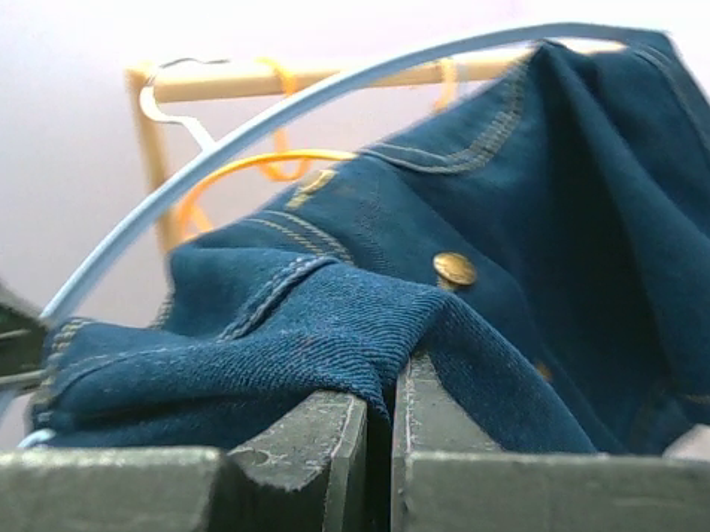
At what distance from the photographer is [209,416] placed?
0.396 feet

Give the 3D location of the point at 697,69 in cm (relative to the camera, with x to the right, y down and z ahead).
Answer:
(40.2, -23.2, 65.4)

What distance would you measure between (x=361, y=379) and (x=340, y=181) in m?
0.13

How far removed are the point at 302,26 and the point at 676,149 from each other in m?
0.57

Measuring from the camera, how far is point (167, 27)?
0.65 meters

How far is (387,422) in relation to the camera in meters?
0.10

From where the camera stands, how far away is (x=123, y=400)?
0.13 m

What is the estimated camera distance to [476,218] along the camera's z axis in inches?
9.05

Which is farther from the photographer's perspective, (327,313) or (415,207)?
(415,207)

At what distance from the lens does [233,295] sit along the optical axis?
0.16m

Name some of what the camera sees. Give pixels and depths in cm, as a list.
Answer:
- denim skirt (564, 219): 24.8 cm

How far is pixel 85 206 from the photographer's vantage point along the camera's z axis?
0.65 meters

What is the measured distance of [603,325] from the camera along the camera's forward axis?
0.24 m

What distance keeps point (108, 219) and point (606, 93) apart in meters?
0.56

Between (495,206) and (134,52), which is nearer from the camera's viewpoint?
(495,206)

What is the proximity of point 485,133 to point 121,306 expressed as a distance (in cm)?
56.6

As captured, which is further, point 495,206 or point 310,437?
point 495,206

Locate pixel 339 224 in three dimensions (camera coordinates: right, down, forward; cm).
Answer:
(-0.5, -1.4, 20.7)
